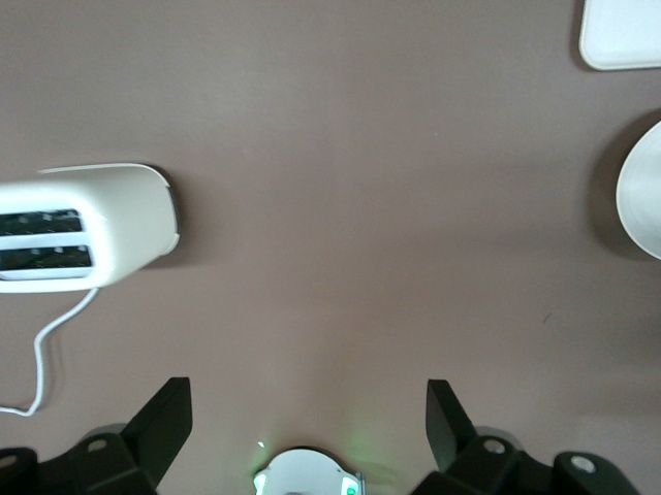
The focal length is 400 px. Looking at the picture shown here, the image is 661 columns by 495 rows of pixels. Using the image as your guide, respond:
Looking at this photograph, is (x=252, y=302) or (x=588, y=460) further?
(x=252, y=302)

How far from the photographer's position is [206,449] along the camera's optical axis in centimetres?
72.7

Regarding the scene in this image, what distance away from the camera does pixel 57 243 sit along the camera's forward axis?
457 millimetres

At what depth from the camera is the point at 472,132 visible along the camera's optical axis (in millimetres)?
517

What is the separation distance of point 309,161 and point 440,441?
1.513 feet

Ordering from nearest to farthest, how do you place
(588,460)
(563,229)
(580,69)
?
(588,460) → (580,69) → (563,229)

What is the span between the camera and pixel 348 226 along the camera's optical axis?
22.49 inches

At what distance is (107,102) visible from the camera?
0.55 m

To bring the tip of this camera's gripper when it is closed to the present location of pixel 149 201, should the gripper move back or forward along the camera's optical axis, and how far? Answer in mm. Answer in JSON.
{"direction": "forward", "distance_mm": 346}

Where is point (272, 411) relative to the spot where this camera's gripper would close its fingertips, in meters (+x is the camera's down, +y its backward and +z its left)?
(0.214, -0.523, 0.096)

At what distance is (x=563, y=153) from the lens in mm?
516

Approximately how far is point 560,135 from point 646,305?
11.17 inches

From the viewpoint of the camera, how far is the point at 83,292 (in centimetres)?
64.7

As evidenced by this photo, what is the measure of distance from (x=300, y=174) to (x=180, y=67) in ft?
0.69

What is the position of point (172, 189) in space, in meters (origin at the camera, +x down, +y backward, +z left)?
(-0.091, -0.576, 0.232)

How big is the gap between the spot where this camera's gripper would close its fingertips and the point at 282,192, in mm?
430

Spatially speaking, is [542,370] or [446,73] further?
[542,370]

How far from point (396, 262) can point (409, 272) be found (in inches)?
1.00

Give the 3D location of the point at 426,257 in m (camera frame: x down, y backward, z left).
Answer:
(0.008, -0.576, -0.133)

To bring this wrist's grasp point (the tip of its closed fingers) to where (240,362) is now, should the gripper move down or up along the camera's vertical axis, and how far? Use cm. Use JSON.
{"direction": "down", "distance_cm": 12.1}

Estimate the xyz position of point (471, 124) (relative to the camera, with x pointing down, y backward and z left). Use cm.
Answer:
(-16.5, -51.5, -17.8)

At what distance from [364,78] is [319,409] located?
521mm

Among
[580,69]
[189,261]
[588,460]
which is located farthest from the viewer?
[189,261]

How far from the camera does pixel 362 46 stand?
1.630 ft

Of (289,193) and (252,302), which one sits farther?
(252,302)

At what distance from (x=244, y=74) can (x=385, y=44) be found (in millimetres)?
185

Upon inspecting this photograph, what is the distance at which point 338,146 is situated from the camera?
53.8cm
